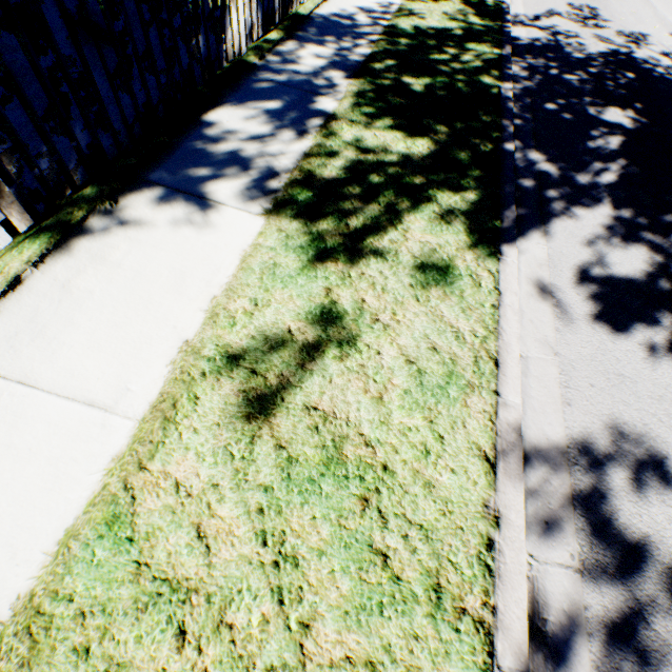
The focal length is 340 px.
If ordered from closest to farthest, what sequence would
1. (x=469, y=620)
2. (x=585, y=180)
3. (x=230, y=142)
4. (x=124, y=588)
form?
1. (x=124, y=588)
2. (x=469, y=620)
3. (x=230, y=142)
4. (x=585, y=180)

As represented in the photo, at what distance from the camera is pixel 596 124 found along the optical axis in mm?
4833

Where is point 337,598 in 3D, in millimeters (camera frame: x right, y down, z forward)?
(7, 1168, 1500)

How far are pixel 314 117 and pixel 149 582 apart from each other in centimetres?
413

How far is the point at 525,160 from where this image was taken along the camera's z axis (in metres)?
4.03

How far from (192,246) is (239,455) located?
156cm

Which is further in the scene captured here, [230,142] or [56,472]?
[230,142]

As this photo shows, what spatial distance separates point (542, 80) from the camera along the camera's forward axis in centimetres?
547

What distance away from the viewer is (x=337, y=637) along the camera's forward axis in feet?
4.69

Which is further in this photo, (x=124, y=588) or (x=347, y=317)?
(x=347, y=317)

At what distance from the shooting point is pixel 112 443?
171 cm

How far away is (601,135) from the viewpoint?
4.67 meters

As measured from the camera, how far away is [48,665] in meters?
1.28

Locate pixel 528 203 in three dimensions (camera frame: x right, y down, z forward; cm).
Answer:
(203, -140, 356)

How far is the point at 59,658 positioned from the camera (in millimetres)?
1288

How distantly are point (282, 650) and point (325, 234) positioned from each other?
2.50m

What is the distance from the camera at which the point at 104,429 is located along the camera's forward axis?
1.74 metres

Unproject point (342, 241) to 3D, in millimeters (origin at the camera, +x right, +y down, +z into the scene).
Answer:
(55, -756, 2697)

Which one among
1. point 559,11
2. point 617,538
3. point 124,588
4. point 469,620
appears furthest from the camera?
point 559,11

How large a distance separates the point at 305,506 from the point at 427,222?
245 centimetres

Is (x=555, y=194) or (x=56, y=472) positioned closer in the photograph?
(x=56, y=472)

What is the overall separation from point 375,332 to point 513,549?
1395mm

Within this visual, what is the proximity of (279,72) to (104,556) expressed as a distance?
195 inches
